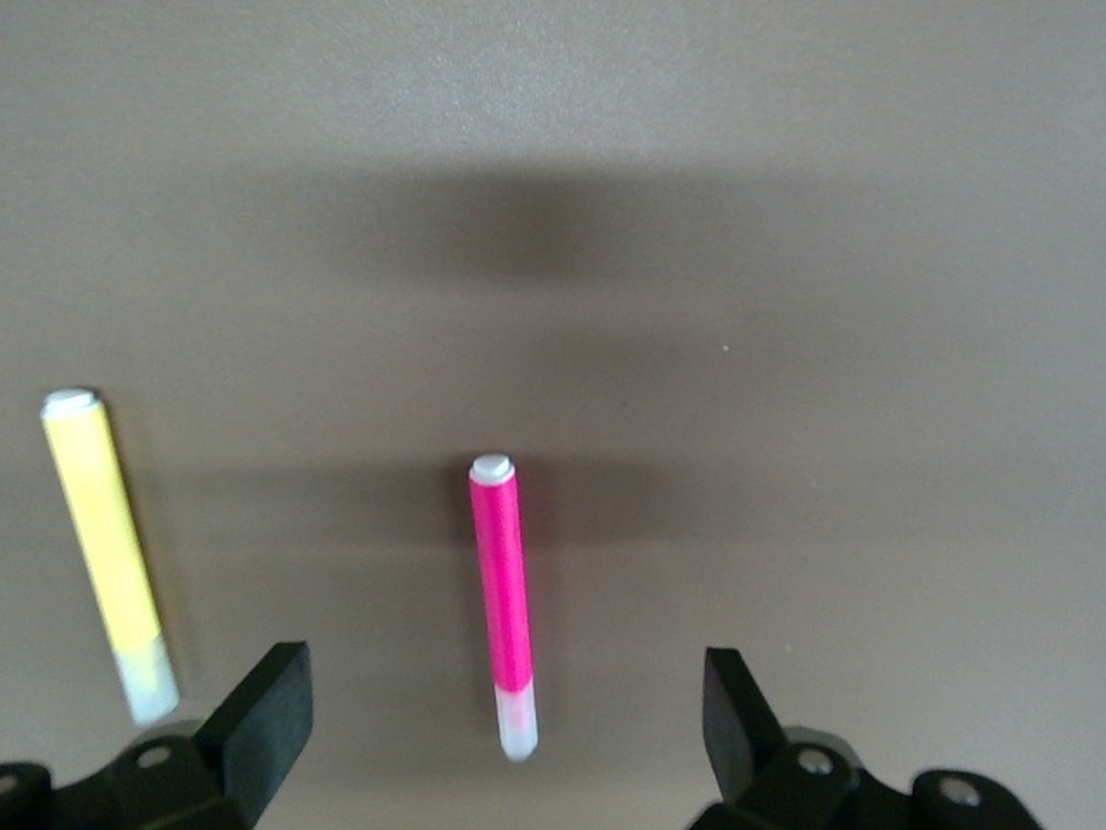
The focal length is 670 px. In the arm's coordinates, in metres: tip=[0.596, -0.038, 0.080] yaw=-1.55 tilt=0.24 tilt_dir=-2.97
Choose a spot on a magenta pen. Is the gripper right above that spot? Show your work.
Magenta pen: pixel (493, 485)
Going straight down, the gripper lands at: (515, 513)
Offset right in the image ≈ -0.008 m
Offset up in the image ≈ 0.013 m
Image right, in the arm's axes = (cos(yaw), sin(yaw)) = (cos(-1.55), sin(-1.55)) = (0.021, -1.000)
Image up, in the arm's axes = (-sin(yaw), cos(yaw)) = (1.000, 0.021)
Move = offset right * image right + offset up * image up = -0.008 * (0.021, -1.000) + 0.013 * (1.000, 0.021) = (0.013, 0.008) m
New position = tip + move = (0.596, -0.038) + (0.013, 0.008) = (0.609, -0.030) m
Length of the move = sqrt(0.013^2 + 0.008^2) = 0.015 m
Lined up (within 0.02 m)? 0.015 < 0.02, so yes
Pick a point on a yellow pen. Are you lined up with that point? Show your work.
Yellow pen: pixel (75, 415)
Going straight down, the gripper lands at: (515, 513)
Offset right in the image ≈ -0.143 m
Offset up in the image ≈ 0.041 m
Image right, in the arm's axes = (cos(yaw), sin(yaw)) = (cos(-1.55), sin(-1.55)) = (0.021, -1.000)
Image up, in the arm's axes = (-sin(yaw), cos(yaw)) = (1.000, 0.021)
Move = offset right * image right + offset up * image up = -0.143 * (0.021, -1.000) + 0.041 * (1.000, 0.021) = (0.038, 0.144) m
New position = tip + move = (0.596, -0.038) + (0.038, 0.144) = (0.634, 0.106) m
Length of the move = sqrt(0.038^2 + 0.144^2) = 0.149 m
Lined up (within 0.02 m)? 0.149 >= 0.02, so no
